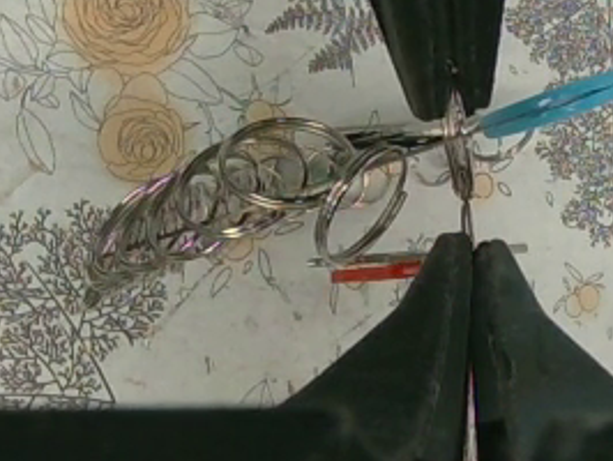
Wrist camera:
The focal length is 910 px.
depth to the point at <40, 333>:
11 inches
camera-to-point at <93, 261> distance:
11 inches
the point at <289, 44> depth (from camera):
12 inches
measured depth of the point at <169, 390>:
12 inches
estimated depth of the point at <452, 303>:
4 inches
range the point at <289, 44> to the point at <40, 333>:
5 inches
